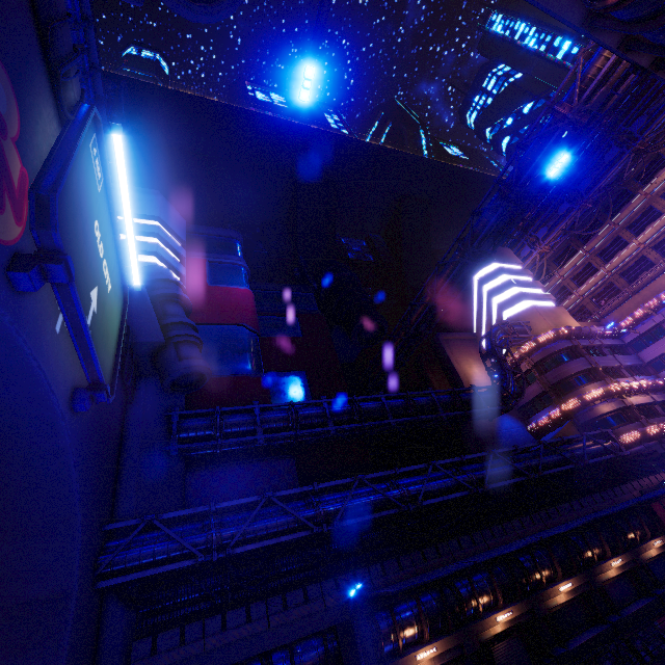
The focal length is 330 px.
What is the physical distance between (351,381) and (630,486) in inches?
1505

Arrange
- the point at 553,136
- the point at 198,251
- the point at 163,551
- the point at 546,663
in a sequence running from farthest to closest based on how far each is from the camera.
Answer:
1. the point at 198,251
2. the point at 553,136
3. the point at 546,663
4. the point at 163,551

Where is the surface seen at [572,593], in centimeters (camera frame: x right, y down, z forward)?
(1384, 1510, 1922)

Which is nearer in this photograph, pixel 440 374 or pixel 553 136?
pixel 553 136

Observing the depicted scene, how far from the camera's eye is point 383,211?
257 feet

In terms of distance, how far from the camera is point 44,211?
6324 millimetres

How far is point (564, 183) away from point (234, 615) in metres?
64.7

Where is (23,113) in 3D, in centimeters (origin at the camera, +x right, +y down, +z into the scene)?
(-634, -448, 682)

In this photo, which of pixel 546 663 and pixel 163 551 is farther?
pixel 546 663

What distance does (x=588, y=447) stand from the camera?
2570 centimetres

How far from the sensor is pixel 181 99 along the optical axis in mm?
58312

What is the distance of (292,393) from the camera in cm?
3603

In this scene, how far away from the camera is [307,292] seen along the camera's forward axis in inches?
1880

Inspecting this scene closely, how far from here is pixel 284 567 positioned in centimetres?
1575

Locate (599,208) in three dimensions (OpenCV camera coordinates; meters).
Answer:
(37.60, -17.52, 46.91)

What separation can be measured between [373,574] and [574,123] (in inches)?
1085

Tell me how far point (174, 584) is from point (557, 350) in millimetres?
40985

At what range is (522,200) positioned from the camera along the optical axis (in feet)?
78.5

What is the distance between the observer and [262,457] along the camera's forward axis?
2266 cm

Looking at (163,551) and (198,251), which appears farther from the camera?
(198,251)

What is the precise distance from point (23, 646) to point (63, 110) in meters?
14.4

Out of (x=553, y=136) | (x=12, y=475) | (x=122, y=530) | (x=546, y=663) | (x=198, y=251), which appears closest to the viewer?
(x=12, y=475)

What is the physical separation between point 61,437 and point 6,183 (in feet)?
22.8
